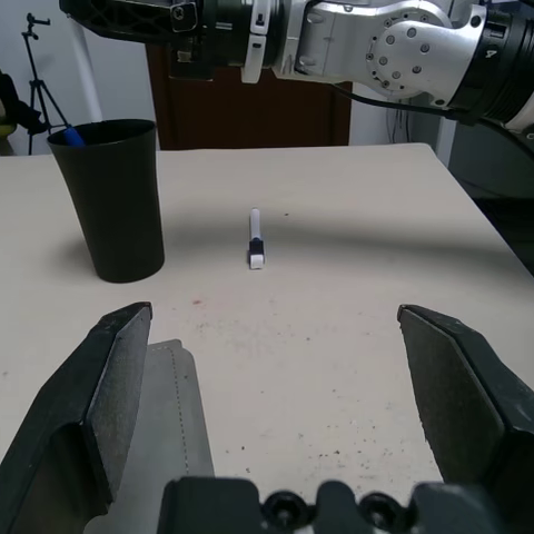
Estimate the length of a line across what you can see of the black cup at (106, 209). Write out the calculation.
Actual span: about 13.0 cm
Edge pixels: (100, 122), (112, 281)
Span in the image = sqrt((112 - 100)^2 + (281 - 122)^2) = 159 px
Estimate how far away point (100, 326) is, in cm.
9.8
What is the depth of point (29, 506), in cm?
6.1
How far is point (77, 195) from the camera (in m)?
0.316
